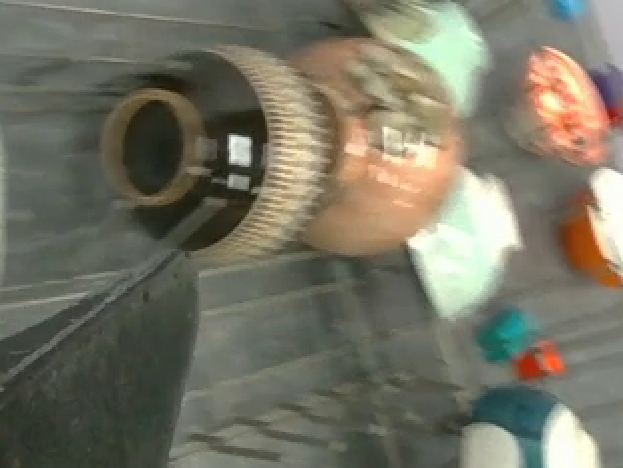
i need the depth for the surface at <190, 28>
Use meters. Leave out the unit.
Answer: 0.565
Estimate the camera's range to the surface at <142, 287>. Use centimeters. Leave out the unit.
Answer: 12.9
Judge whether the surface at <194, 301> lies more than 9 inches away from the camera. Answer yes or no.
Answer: no
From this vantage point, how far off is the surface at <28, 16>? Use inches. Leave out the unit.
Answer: 19.4
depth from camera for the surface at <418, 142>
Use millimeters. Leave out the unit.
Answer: 456
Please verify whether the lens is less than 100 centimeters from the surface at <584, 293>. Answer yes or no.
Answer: yes
